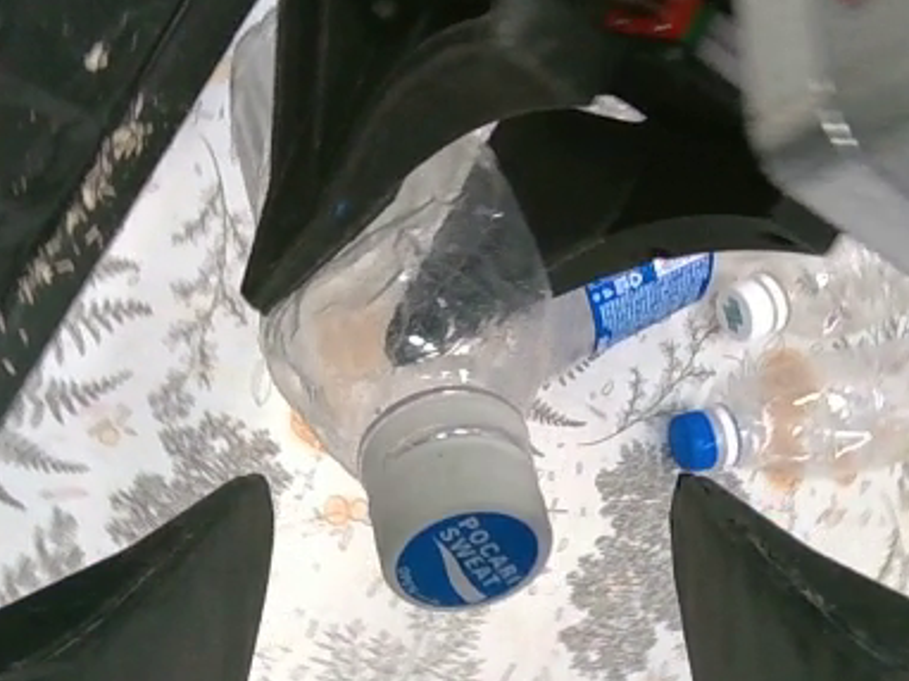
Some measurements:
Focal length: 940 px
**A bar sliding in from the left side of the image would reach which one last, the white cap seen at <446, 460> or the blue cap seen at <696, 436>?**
the blue cap

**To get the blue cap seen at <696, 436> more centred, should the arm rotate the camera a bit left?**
no

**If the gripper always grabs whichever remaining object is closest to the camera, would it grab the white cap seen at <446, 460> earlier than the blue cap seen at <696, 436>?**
yes

